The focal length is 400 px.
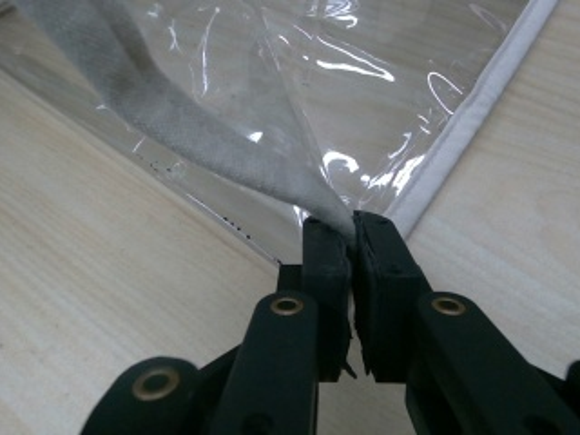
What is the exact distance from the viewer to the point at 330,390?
0.112m

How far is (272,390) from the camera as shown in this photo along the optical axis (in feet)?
0.164

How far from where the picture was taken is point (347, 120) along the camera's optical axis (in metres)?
0.156

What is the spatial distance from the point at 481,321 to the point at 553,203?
91 millimetres

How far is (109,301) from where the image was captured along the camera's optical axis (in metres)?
0.134

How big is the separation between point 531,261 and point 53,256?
16.4cm

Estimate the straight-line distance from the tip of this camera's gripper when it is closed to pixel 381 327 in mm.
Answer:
41

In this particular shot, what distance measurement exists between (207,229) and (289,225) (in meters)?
0.033

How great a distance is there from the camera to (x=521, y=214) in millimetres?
129

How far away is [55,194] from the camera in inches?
6.22

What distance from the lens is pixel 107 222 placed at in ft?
0.488

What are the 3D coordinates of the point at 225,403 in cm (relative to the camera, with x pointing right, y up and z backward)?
(-0.8, -2.3, -4.9)

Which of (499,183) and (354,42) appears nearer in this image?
(499,183)

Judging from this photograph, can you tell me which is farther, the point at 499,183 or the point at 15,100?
the point at 15,100

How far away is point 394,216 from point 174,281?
77mm

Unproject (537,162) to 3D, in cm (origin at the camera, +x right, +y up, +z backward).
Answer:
(9.0, 2.0, -13.7)

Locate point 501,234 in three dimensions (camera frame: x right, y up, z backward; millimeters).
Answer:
(70, -6, -127)

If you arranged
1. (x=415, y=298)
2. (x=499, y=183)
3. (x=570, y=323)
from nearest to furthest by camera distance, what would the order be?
(x=415, y=298)
(x=570, y=323)
(x=499, y=183)

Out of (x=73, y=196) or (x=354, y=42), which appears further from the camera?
(x=354, y=42)

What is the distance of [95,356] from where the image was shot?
12.6cm

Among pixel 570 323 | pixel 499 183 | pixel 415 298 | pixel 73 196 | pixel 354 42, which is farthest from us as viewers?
pixel 354 42

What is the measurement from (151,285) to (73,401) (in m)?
0.040

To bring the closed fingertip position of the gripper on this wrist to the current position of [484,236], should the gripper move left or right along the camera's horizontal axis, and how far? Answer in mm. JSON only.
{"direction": "right", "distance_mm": 50}

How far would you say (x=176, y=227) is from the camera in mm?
144

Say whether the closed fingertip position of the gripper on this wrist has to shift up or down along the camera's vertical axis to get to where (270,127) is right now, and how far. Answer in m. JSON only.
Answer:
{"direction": "up", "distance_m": 0.041}

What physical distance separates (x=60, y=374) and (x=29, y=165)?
89 millimetres

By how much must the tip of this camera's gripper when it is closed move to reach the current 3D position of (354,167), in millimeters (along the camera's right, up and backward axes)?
(8, 24, -27)
